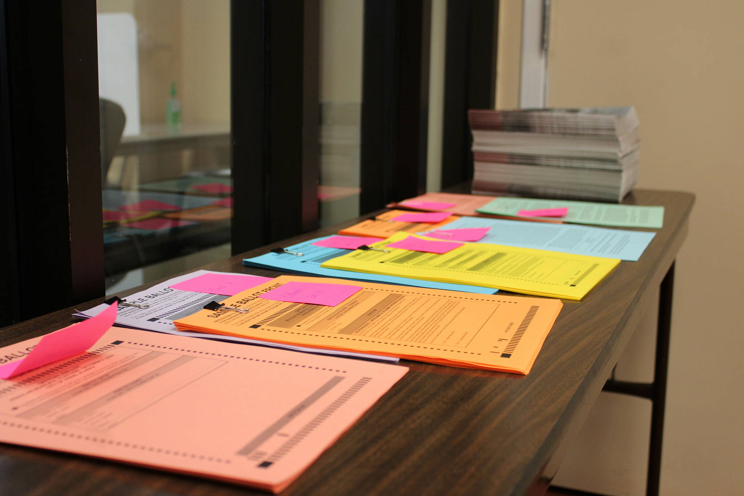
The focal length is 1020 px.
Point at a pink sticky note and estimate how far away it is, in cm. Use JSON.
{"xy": [312, 293], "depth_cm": 84.6}
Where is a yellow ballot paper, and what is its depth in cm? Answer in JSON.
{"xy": [395, 323], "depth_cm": 77.3}
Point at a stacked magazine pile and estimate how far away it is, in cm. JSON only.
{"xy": [556, 152], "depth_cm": 141.1}
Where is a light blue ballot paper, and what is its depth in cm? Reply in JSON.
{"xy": [327, 253], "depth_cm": 100.1}
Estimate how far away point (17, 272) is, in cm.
83.7
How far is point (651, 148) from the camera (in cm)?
175.3
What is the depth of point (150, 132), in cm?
102.3
